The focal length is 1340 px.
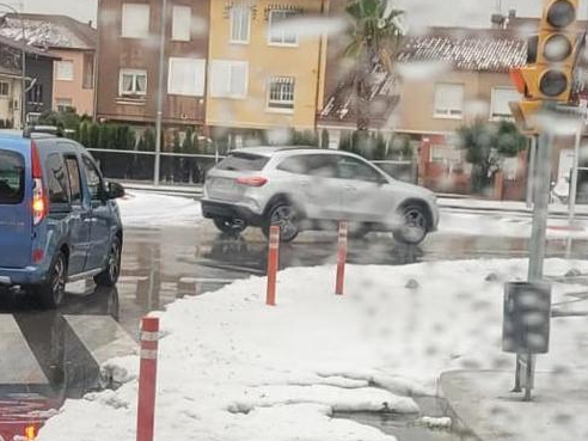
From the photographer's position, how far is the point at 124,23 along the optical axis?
1689 cm

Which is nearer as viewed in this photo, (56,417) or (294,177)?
(56,417)

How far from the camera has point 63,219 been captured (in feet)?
43.6

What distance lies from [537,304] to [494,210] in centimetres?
2231

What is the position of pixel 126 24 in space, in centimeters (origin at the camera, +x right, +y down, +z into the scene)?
(-215, -250, 1709)

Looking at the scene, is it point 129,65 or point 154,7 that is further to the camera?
point 129,65

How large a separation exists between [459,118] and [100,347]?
4.12 m

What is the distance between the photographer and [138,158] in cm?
4350

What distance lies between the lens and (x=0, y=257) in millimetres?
12718

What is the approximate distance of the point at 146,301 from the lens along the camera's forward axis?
565 inches

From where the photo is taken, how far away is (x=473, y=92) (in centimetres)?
1138

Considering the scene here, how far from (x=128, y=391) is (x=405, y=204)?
15.0m

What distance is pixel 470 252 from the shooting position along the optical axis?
891 inches

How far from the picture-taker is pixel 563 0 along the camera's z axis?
8.30 meters

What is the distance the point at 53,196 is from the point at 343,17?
6.32 m

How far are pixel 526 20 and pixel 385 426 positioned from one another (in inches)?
113

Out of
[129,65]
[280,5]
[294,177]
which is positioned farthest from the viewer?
[129,65]

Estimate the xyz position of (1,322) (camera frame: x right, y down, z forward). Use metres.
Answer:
(-2.72, 0.94, 12.31)

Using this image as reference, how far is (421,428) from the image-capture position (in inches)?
342

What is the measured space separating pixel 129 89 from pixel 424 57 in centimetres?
2291

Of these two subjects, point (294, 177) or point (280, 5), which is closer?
point (280, 5)

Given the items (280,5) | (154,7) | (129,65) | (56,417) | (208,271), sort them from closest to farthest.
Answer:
(56,417), (280,5), (154,7), (208,271), (129,65)

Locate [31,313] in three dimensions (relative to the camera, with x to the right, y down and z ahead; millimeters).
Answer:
(-2560, 909, 12933)
